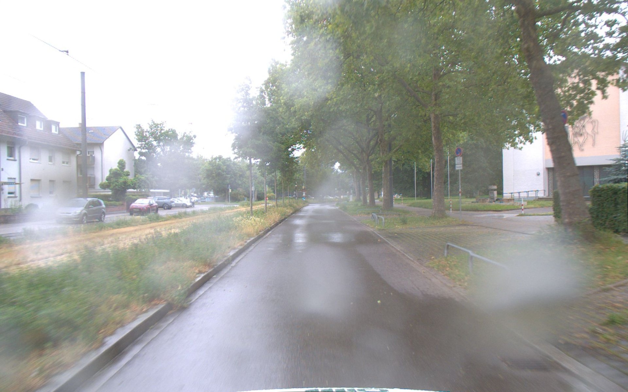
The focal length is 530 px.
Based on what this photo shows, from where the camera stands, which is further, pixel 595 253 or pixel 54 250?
pixel 54 250

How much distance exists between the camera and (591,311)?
22.1 feet

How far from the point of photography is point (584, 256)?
10.6 metres

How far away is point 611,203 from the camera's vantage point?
17085 mm

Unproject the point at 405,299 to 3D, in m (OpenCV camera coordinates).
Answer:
(1.30, 1.53, 7.90)

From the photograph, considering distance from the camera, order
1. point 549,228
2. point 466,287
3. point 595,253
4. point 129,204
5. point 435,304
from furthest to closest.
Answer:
point 129,204, point 549,228, point 595,253, point 466,287, point 435,304

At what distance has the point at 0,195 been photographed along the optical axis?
41.0 m

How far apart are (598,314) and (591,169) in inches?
2216

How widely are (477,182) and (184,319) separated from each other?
244 ft

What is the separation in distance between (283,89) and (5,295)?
31.6m

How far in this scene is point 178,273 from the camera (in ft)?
31.0

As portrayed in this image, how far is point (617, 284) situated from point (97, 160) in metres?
75.2

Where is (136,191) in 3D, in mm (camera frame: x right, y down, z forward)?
(-24197, -122, 70023)

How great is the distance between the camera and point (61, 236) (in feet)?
70.6

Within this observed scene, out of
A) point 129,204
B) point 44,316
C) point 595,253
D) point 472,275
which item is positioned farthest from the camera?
point 129,204

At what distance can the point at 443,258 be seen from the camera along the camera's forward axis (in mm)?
11561

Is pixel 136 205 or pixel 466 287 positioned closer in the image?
pixel 466 287

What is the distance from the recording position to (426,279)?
970cm

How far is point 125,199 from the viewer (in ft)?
193

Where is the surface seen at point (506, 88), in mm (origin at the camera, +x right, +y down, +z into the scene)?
(7029, -3758, 19837)

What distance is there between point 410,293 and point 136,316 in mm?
4318

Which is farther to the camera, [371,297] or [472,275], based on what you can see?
[472,275]

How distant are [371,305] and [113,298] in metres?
3.37
